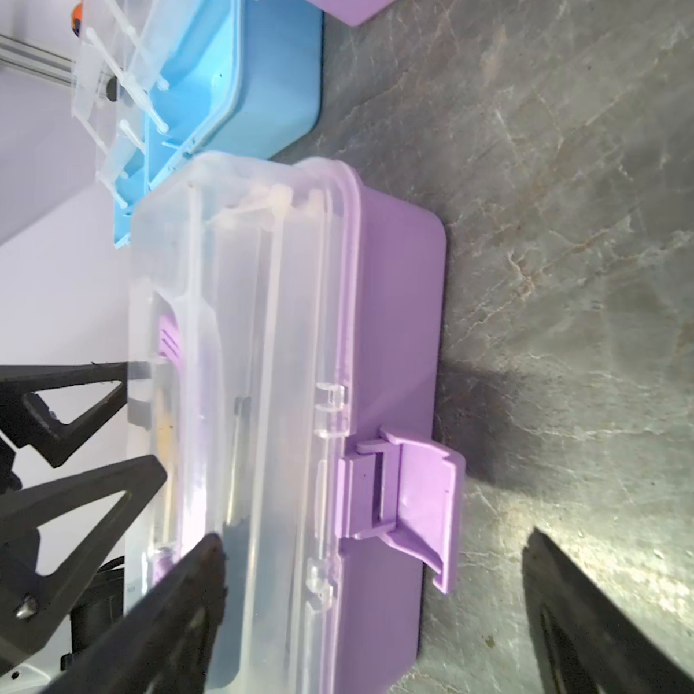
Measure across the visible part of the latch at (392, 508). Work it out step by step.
True size ≈ 5.0 cm
Edges: (336, 504), (459, 513)
Apparent size = √((459 - 336)² + (513 - 504)²) = 123 px
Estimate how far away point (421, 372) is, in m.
0.20
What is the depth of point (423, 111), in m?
0.22
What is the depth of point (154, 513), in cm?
18.3
